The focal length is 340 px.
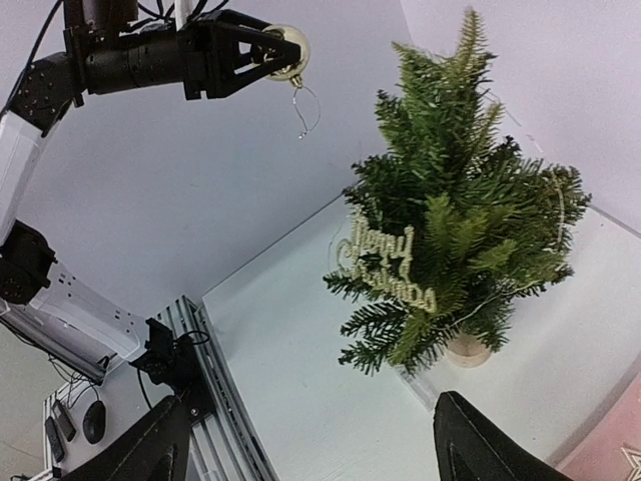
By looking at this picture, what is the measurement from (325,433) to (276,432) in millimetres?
81

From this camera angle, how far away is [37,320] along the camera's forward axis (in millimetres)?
574

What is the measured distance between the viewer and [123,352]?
476mm

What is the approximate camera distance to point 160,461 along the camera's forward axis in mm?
75

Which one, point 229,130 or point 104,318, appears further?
point 229,130

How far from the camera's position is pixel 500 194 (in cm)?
22.5

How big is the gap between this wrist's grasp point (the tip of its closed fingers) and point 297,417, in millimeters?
451

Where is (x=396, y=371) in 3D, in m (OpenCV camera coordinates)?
(0.122, 0.192, 0.476)

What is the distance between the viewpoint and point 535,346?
406 mm

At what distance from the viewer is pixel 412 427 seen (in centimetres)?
41.1

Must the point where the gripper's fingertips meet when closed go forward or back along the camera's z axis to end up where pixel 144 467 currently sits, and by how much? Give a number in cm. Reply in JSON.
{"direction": "back", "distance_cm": 2.9}

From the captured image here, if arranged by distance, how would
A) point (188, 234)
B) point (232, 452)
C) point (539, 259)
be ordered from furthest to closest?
point (188, 234) > point (232, 452) > point (539, 259)

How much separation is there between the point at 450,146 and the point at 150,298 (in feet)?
2.236

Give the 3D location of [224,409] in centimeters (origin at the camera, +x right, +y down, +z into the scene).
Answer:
(-15.3, 29.0, 53.4)

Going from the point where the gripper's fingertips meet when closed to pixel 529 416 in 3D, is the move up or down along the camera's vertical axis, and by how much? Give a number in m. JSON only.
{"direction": "down", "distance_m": 0.177}

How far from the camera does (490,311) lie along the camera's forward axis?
0.230 meters

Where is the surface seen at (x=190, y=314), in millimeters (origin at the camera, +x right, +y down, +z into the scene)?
(-274, 162, 723)

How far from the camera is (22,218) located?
47.5cm

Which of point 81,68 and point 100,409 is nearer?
point 81,68

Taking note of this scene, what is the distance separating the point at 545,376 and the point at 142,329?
608mm

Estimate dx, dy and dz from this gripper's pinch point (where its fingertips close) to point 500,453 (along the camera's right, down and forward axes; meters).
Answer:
(0.042, -0.006, -0.035)

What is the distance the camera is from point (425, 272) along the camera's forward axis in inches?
8.30

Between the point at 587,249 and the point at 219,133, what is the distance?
2.231 ft

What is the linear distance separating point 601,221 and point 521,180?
1.432 ft

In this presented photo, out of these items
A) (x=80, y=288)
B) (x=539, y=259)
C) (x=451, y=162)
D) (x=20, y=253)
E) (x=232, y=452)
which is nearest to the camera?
(x=539, y=259)

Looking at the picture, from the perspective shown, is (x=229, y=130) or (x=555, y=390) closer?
(x=555, y=390)

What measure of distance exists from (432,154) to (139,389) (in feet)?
2.361
